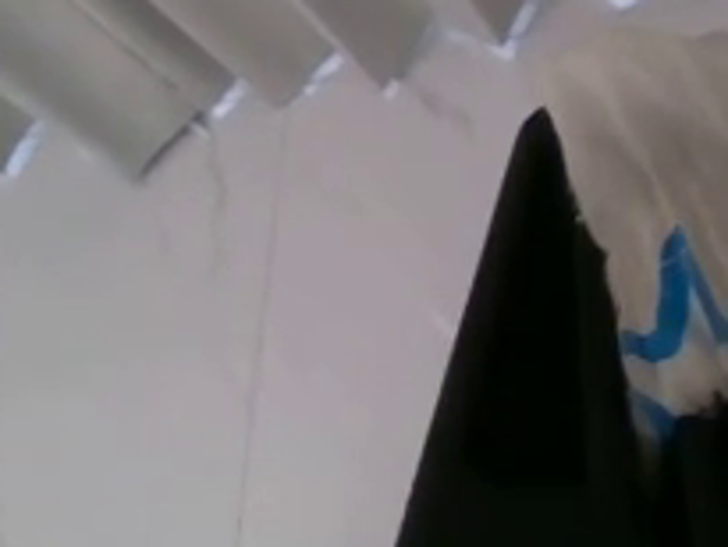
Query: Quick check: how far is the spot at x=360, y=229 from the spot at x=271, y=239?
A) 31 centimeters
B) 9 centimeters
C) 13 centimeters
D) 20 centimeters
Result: C) 13 centimeters
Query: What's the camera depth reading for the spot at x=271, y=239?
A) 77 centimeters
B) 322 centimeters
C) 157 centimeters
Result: C) 157 centimeters
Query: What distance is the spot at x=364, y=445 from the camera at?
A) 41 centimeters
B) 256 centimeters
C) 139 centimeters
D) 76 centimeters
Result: C) 139 centimeters
